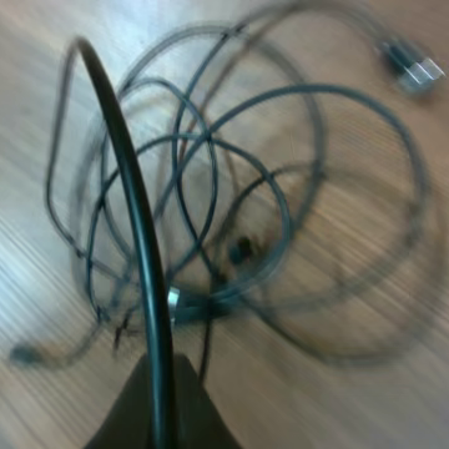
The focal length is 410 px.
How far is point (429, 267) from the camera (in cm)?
21.4
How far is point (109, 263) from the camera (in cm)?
27.6
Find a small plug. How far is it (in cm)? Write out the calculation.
Pixel: (417, 72)
Edge pixels: (385, 42), (432, 89)
Size in pixels = √((432 − 385)² + (89 − 42)²) = 66 px
True size ≈ 3.6 cm
Distance = focal length × true size / size in pixels = 410 × 3.6 / 66 = 22.4 cm
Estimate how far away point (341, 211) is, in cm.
22.9
